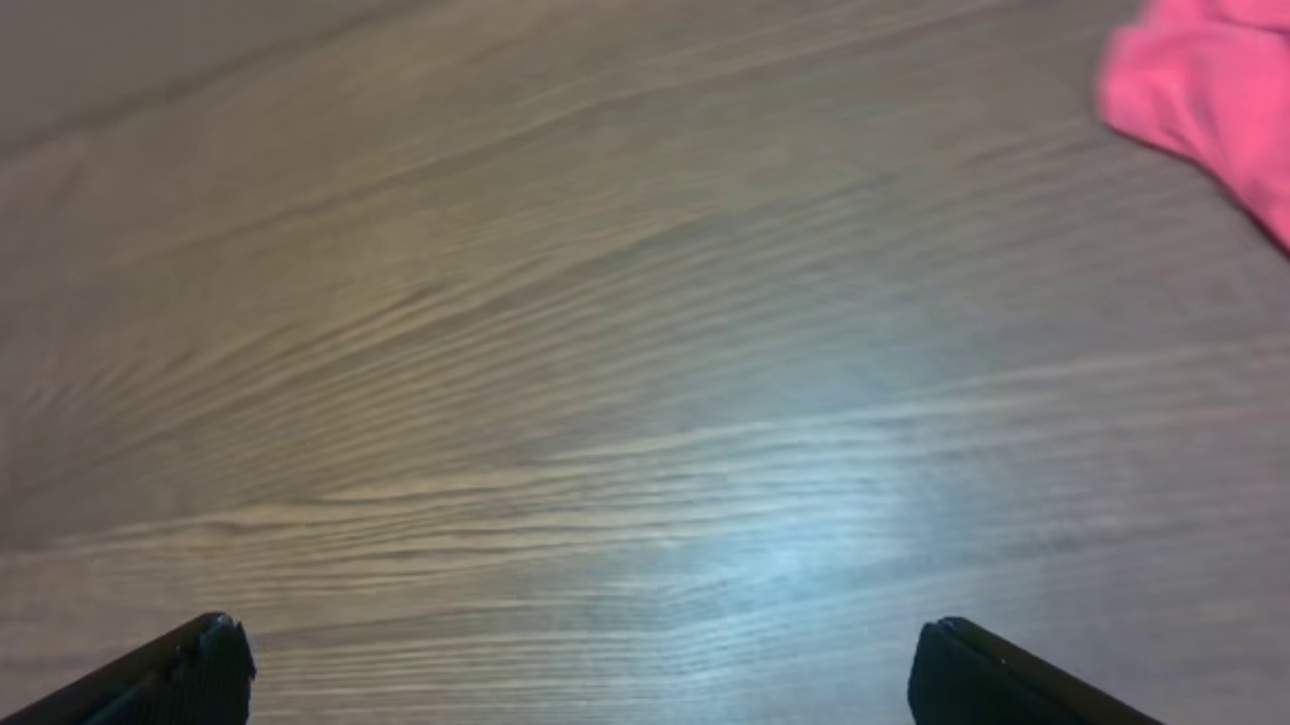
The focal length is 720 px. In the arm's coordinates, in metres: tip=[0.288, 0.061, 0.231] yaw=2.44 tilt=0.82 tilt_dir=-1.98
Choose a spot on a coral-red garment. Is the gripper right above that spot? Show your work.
Coral-red garment: pixel (1194, 75)
Going straight down, the gripper lands at: (747, 650)
Gap right in the picture ≈ 0.220 m
Gap up in the picture ≈ 0.248 m
Picture right, in the arm's axes = (cos(yaw), sin(yaw)) = (cos(2.44), sin(2.44)) = (-0.764, 0.645)
Picture up, in the arm's axes = (-sin(yaw), cos(yaw)) = (-0.645, -0.764)
Move = gap right × picture right + gap up × picture up = 0.220 × (-0.764, 0.645) + 0.248 × (-0.645, -0.764) = (-0.328, -0.048) m
Goal = tip + move = (0.288, 0.061) + (-0.328, -0.048) = (-0.040, 0.013) m
Length of the move = √((-0.328)² + (-0.048)²) = 0.331 m
Lined up (within 0.02 m)? 0.331 ≥ 0.02, so no
